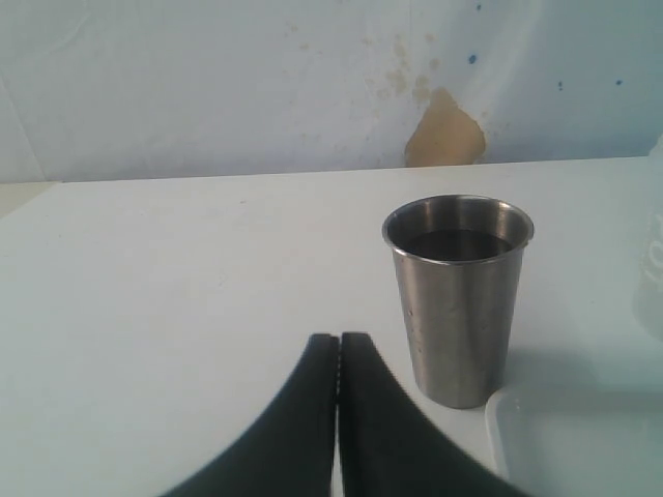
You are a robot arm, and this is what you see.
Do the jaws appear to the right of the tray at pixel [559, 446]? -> no
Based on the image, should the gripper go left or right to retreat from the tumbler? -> left
